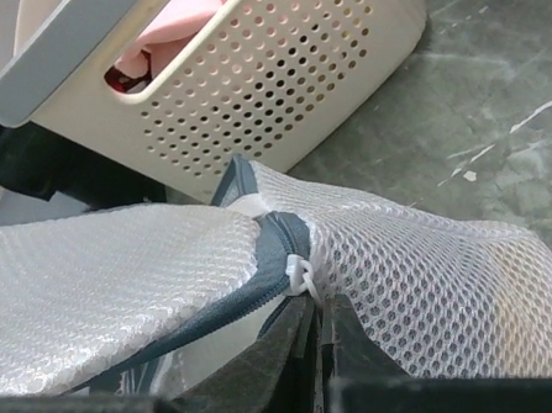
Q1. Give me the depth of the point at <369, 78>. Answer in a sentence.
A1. The z-distance from the camera to the point at <369, 78> is 37.8cm.

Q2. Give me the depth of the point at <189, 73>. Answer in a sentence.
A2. The z-distance from the camera to the point at <189, 73> is 33.8cm.

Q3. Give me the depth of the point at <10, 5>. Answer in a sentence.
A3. The z-distance from the camera to the point at <10, 5> is 47.4cm.

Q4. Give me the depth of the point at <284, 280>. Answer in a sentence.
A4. The z-distance from the camera to the point at <284, 280> is 14.0cm.

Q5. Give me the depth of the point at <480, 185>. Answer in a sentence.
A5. The z-distance from the camera to the point at <480, 185> is 30.1cm.

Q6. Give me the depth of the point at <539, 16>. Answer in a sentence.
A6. The z-distance from the camera to the point at <539, 16> is 32.3cm.

